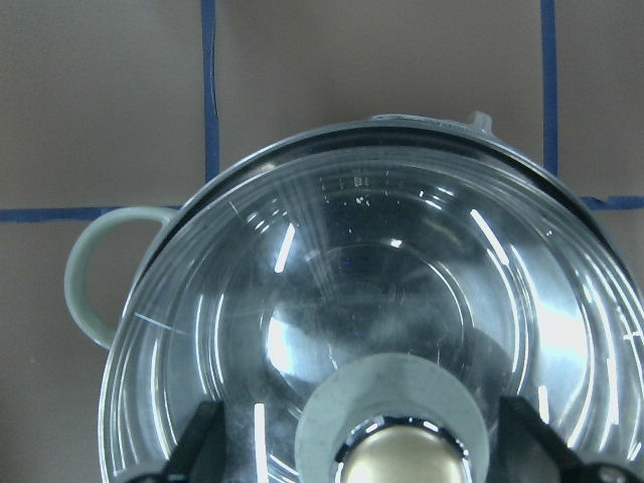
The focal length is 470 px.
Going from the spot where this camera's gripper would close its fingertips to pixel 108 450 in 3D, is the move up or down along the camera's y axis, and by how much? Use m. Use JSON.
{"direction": "down", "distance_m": 0.032}

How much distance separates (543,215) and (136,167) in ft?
0.88

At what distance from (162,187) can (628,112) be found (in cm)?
33.6

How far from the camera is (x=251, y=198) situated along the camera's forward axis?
0.21m

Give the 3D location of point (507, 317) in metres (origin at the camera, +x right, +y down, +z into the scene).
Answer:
(0.101, 0.042, 0.257)

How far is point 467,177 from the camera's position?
0.21 m

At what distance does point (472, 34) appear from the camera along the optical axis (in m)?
0.33

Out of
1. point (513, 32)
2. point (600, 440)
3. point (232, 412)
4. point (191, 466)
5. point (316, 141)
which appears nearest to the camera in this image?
point (191, 466)

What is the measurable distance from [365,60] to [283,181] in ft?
0.56

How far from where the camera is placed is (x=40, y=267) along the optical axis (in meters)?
0.34

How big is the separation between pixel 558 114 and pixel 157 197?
292 millimetres

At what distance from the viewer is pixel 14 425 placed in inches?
13.59

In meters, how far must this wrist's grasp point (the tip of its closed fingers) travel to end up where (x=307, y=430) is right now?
0.02

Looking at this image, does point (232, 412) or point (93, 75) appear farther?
point (93, 75)

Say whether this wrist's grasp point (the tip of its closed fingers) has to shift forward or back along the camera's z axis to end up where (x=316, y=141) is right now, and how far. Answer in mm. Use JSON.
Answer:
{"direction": "forward", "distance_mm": 35}

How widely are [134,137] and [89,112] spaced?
0.04 meters

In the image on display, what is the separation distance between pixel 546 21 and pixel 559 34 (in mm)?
13

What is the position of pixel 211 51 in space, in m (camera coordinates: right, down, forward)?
(-0.080, -0.135, 0.332)

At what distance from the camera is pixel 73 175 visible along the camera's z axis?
1.105 feet

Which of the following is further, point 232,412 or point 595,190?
point 595,190

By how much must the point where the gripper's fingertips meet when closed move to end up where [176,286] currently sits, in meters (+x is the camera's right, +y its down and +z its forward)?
(-0.078, -0.037, 0.051)

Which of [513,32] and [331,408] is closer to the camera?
[331,408]

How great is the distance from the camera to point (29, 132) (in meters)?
0.34

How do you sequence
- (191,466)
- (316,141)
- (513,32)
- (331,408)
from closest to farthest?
(191,466) < (331,408) < (316,141) < (513,32)

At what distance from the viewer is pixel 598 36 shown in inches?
12.93

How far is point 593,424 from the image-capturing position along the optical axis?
220 millimetres

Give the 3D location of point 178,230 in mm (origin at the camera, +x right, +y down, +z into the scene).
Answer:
(-62, -5, 198)
